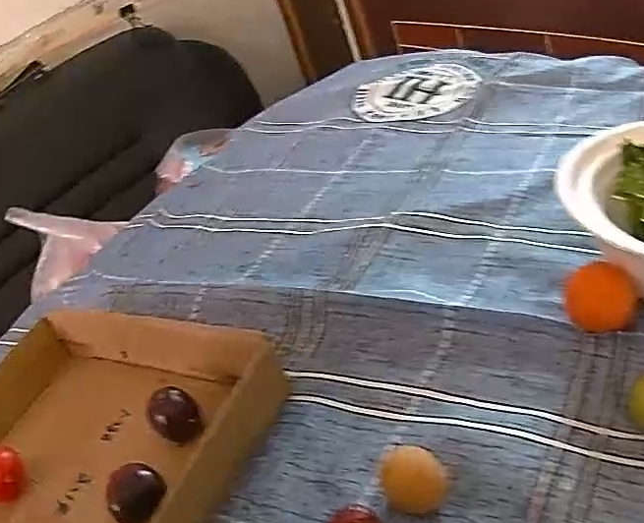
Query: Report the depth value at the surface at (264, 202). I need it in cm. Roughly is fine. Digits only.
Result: 49
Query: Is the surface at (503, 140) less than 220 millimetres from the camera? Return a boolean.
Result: false
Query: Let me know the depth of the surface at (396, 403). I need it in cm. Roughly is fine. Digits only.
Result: 27
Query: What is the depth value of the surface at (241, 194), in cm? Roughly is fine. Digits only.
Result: 51
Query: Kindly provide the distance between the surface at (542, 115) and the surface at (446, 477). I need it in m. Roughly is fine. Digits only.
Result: 0.35
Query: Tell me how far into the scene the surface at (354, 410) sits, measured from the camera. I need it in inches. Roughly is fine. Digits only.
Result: 11
